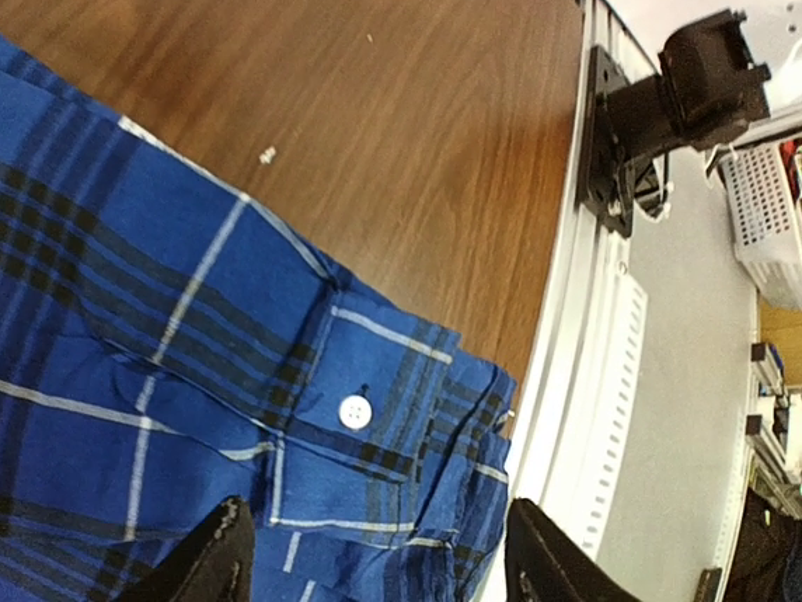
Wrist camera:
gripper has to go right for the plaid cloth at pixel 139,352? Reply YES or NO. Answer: NO
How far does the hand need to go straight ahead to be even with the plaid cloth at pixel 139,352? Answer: Roughly 2.2 in ahead of the tips.
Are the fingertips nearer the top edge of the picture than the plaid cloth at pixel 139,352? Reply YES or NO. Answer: NO.
